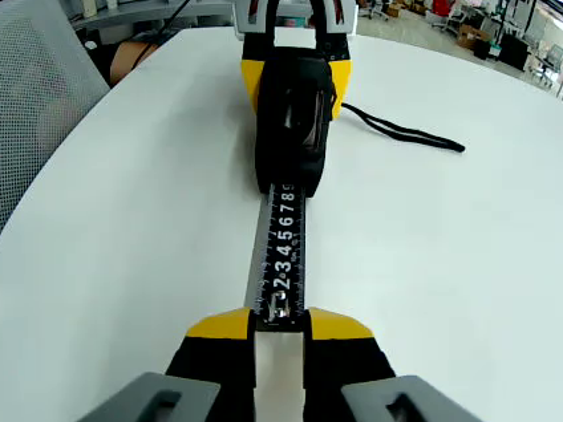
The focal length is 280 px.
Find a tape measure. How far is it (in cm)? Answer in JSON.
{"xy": [280, 297], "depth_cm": 12.6}
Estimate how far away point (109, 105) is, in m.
0.277
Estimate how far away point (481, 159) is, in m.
0.245
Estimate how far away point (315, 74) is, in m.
0.160
